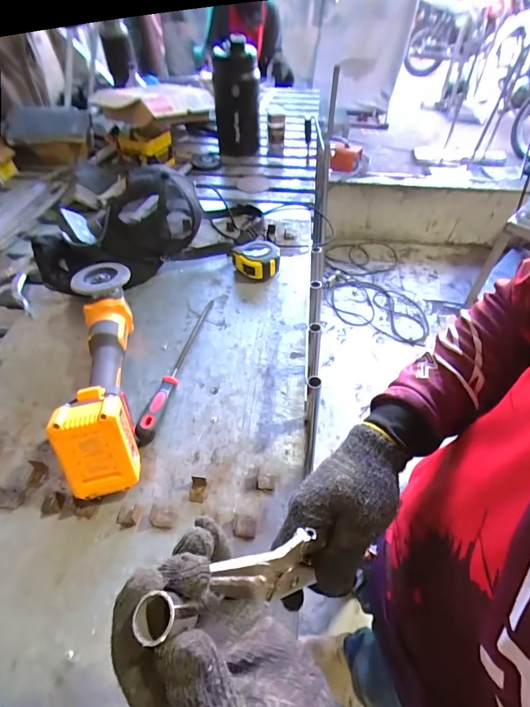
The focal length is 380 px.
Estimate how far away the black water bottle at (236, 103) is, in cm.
113.5
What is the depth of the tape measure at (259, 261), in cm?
75.8
